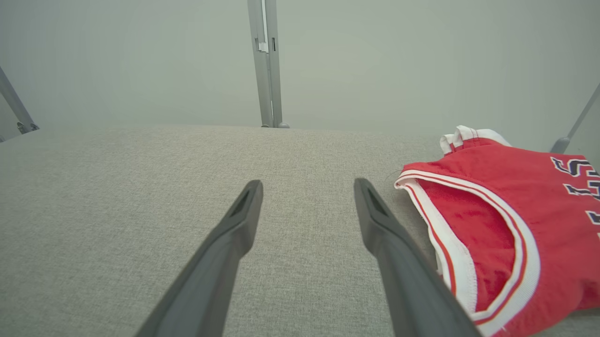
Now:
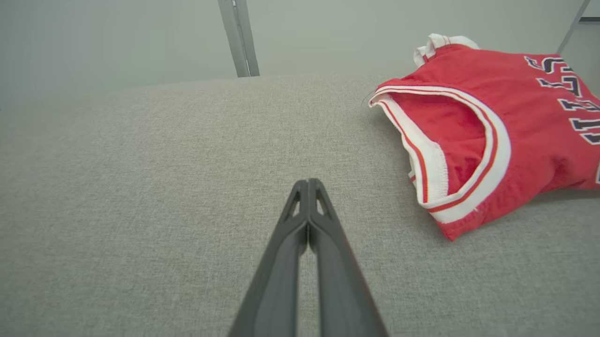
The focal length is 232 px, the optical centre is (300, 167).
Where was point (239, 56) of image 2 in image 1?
[265, 101]
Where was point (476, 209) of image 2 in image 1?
[504, 328]
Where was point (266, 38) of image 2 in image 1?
[293, 88]
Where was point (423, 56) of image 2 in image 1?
[450, 144]
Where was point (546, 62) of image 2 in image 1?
[572, 163]
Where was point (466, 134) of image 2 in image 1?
[494, 239]
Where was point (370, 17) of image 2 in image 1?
[392, 78]
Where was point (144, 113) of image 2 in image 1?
[174, 159]
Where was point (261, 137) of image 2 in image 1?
[286, 205]
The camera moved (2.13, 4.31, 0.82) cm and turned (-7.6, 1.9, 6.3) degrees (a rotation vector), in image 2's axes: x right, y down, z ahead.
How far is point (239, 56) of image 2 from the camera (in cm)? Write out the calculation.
In image 1: (265, 101)
Lens distortion: small
Corrected for the turn = (265, 101) rotated by (7.6, -1.9, -6.3) degrees = (246, 71)
Disparity in y = 71 - 56 = 15 px
Pixels from centre = 71 - 167 = -96 px
Depth = (focal length * move down - pixels from centre * move ahead) / disparity = (232 * 4.31 - (-96) * 0.82) / 15 = (999.92 - (-78.72)) / 15 = 1078.64 / 15 = 71.9 cm
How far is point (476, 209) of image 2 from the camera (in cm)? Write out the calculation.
In image 1: (504, 328)
Lens distortion: too large to triangulate
Estimated depth ≈ 15.5 cm
